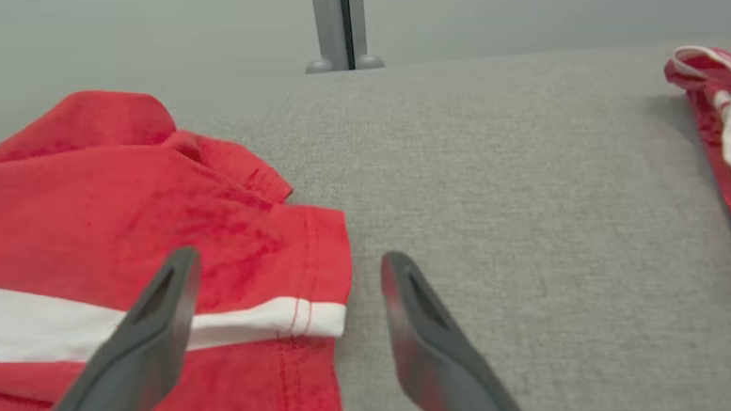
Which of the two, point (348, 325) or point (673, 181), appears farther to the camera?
point (673, 181)

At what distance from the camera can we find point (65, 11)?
62.1 centimetres

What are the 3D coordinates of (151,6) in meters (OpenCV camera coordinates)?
(-0.292, -0.276, 0.613)

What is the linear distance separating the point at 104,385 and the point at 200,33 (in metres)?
0.659

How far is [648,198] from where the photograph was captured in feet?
0.730

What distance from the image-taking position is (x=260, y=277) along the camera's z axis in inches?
6.59

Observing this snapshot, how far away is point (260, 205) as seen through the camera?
0.193 meters

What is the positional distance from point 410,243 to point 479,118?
112 mm

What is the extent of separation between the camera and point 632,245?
203mm

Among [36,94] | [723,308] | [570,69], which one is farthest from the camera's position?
[36,94]

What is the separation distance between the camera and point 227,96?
13.86 inches

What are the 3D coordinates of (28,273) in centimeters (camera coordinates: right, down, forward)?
(-12.8, 2.5, 15.7)

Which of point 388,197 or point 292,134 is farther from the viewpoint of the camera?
point 292,134

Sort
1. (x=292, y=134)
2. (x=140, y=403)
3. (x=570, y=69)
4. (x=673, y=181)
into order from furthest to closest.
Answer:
(x=570, y=69) → (x=292, y=134) → (x=673, y=181) → (x=140, y=403)

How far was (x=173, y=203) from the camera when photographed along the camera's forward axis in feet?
0.549

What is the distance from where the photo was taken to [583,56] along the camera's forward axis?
0.352 meters

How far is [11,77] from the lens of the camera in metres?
0.698

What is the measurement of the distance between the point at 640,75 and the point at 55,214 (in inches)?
13.27

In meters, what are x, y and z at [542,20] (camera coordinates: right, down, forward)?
(0.210, -0.224, 0.608)

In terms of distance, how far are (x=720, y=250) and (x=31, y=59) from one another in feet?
2.816

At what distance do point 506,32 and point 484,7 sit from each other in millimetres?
44

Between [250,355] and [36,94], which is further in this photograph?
[36,94]

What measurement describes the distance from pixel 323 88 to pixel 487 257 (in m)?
0.198
